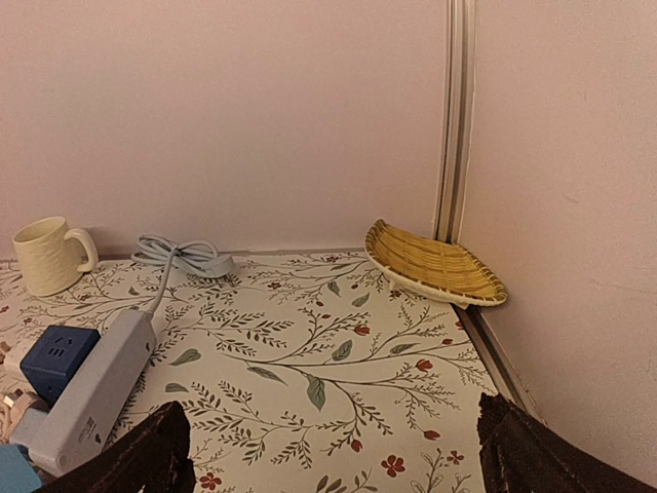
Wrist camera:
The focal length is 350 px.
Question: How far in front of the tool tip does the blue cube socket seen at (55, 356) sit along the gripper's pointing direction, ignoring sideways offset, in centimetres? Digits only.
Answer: 9.1

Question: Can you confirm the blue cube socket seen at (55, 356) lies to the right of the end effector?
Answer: Nope

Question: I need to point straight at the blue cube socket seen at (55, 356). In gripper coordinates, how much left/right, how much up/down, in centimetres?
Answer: 22.0 left / 8.3 down

